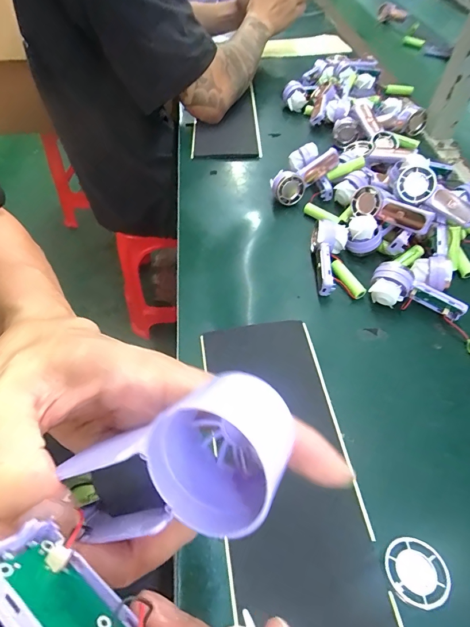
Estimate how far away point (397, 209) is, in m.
0.387
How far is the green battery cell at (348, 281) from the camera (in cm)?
39.1
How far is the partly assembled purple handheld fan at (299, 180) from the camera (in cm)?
48.1
